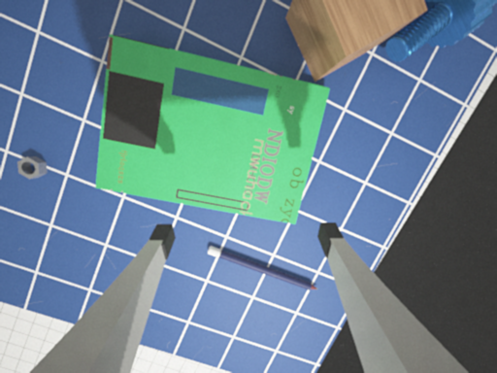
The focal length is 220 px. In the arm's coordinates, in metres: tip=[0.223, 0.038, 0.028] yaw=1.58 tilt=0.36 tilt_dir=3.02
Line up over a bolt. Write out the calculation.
Bolt: at (437, 19)
Spot straight below the gripper: (243, 203)
Error right in the image ≈ 0.141 m
Error up in the image ≈ 0.139 m
Image right, in the arm's axes = (cos(yaw), sin(yaw)) = (cos(1.58), sin(1.58)) = (-0.009, 1.000)
Image up, in the arm's axes = (-sin(yaw), cos(yaw)) = (-1.000, -0.009)
Move = error right * image right + error up * image up = 0.141 * (-0.009, 1.000) + 0.139 * (-1.000, -0.009) = (-0.140, 0.140) m
Goal = tip + move = (0.223, 0.038) + (-0.140, 0.140) = (0.083, 0.178) m
Length of the move = sqrt((-0.140)^2 + 0.140^2) = 0.198 m
Lined up before the move (within 0.02 m)? 0.198 >= 0.02, so no
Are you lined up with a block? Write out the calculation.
Block: at (346, 28)
Spot straight below the gripper: (243, 203)
Error right in the image ≈ 0.063 m
Error up in the image ≈ 0.121 m
Image right, in the arm's axes = (cos(yaw), sin(yaw)) = (cos(1.58), sin(1.58)) = (-0.009, 1.000)
Image up, in the arm's axes = (-sin(yaw), cos(yaw)) = (-1.000, -0.009)
Move = error right * image right + error up * image up = 0.063 * (-0.009, 1.000) + 0.121 * (-1.000, -0.009) = (-0.122, 0.062) m
Goal = tip + move = (0.223, 0.038) + (-0.122, 0.062) = (0.101, 0.100) m
Length of the move = sqrt((-0.122)^2 + 0.062^2) = 0.137 m
Lined up (within 0.02 m)? 0.137 >= 0.02, so no
